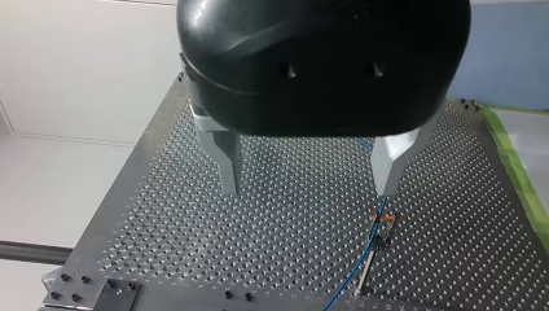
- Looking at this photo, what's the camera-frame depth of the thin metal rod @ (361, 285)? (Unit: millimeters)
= 593
